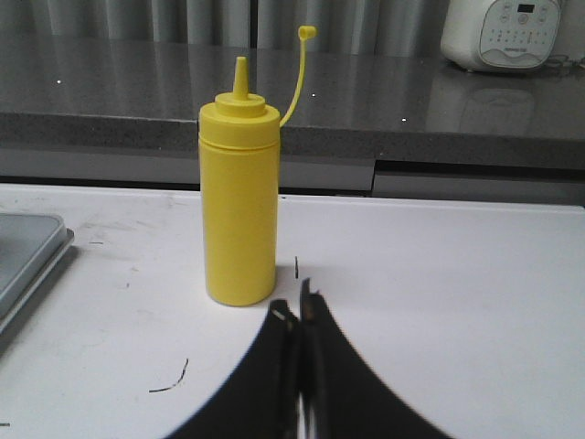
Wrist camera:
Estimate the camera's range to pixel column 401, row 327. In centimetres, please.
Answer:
38.3
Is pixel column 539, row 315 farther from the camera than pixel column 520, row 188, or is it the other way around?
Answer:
pixel column 520, row 188
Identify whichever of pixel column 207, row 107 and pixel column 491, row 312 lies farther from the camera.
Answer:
pixel column 491, row 312
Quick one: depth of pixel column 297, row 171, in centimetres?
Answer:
59.5
